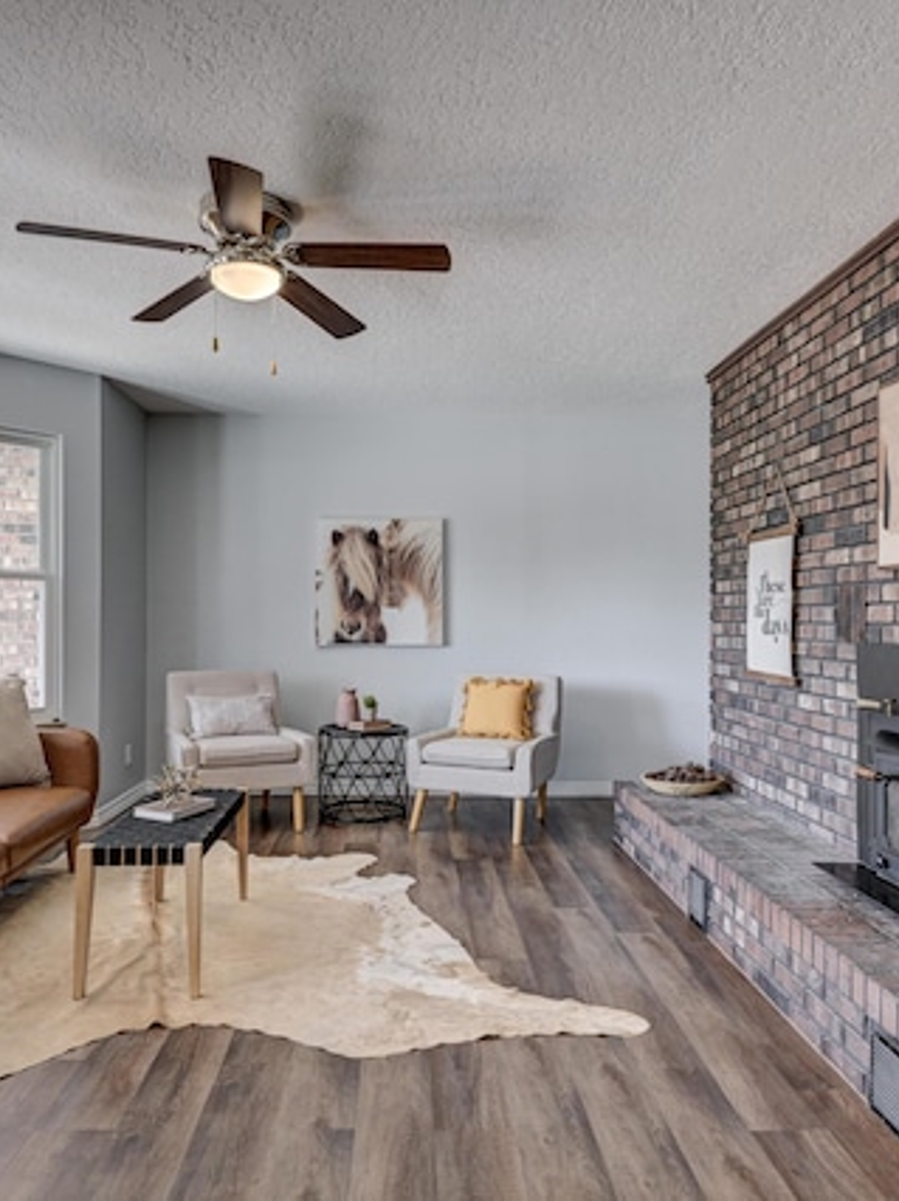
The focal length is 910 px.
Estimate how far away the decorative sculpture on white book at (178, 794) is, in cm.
324.2
